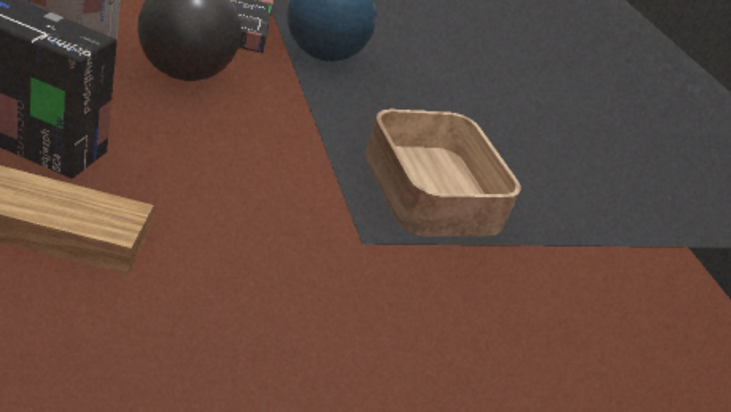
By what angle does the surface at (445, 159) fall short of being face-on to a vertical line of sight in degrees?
1 deg.

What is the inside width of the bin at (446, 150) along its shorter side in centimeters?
5.7 cm.

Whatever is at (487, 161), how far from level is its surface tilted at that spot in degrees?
89 deg.

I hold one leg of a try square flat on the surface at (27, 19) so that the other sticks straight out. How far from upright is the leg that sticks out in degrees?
0 deg.

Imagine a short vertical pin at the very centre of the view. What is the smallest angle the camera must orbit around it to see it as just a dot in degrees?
54 deg.

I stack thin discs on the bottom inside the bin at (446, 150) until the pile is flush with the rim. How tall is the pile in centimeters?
2.3 cm.

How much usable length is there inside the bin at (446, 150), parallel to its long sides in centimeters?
7.1 cm.

